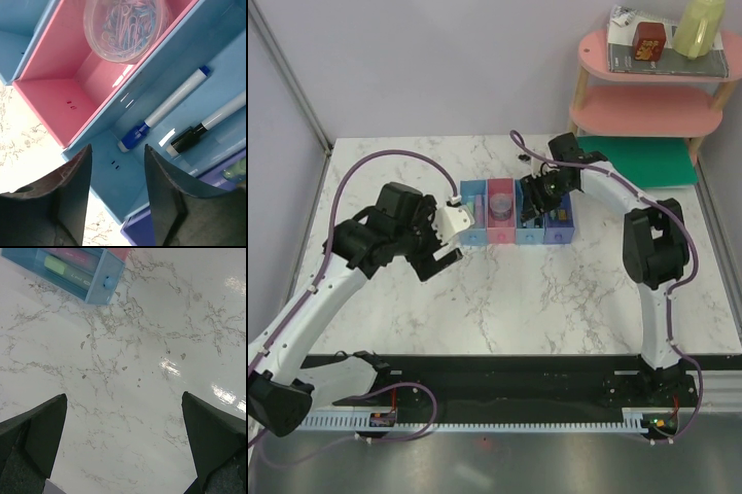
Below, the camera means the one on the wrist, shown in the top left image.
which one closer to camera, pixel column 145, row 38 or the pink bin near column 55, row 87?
It looks like pixel column 145, row 38 is nearer.
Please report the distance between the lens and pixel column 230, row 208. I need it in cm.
It's about 4.0 centimeters away.
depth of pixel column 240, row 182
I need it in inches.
Roughly 7.0 inches from the viewpoint.
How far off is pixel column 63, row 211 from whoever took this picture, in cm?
It's about 7.4 centimeters away.
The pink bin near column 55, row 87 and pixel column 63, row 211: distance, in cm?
Just about 14.9 centimeters.
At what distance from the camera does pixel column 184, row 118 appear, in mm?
Looks like 186 millimeters.
